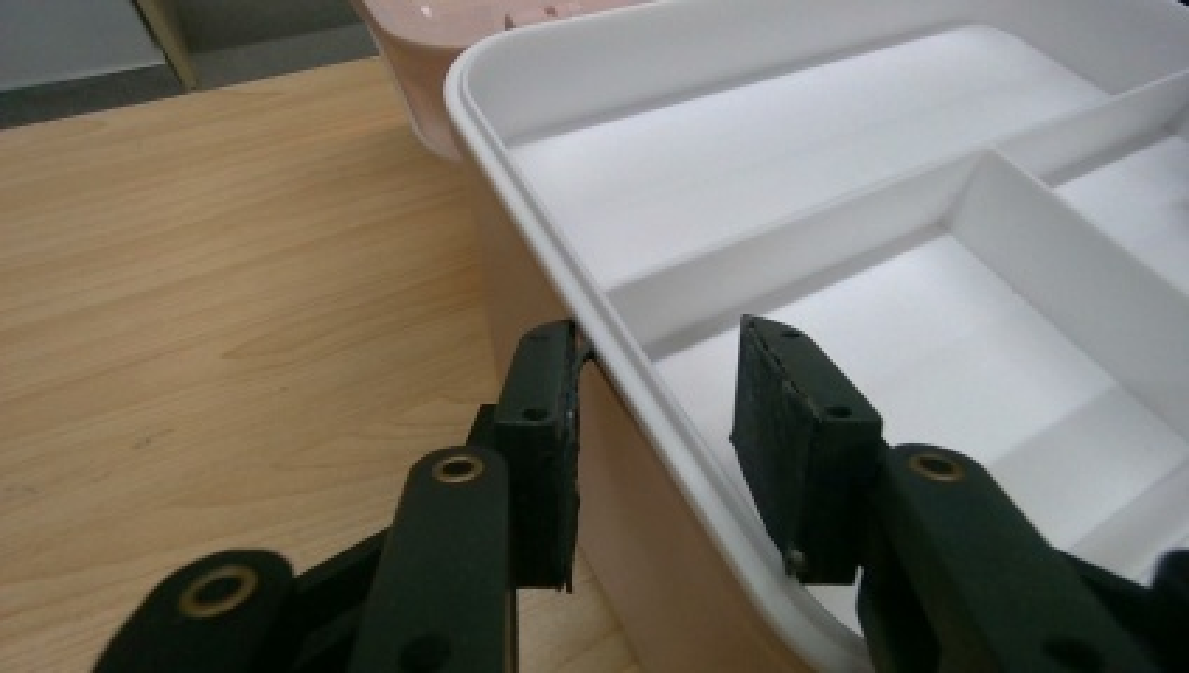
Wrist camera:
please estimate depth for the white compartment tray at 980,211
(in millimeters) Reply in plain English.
202 mm or so.

